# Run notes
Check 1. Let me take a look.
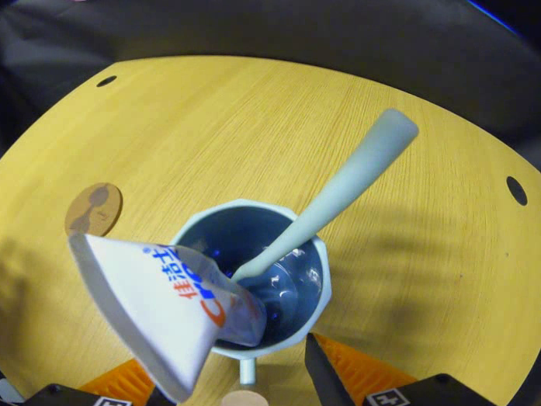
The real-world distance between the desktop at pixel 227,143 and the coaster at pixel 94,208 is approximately 165mm.
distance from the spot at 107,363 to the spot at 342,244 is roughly 234mm
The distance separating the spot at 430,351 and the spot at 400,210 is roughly 145mm.
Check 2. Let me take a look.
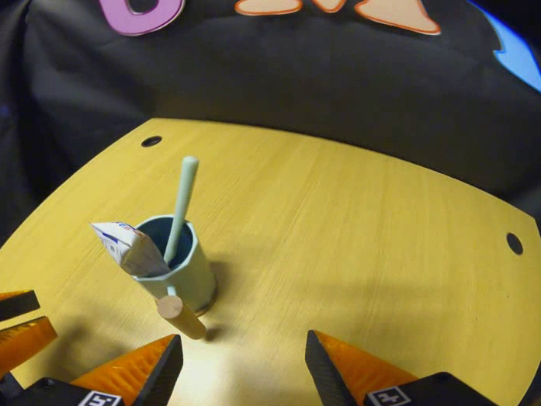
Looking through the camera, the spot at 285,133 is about 545mm away.
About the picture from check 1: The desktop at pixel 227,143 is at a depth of 261mm.
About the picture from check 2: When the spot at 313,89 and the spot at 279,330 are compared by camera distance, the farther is the spot at 313,89.
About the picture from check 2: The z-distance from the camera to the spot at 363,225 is 343mm.
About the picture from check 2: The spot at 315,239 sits 327mm from the camera.
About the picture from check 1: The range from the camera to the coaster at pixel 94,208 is 220mm.
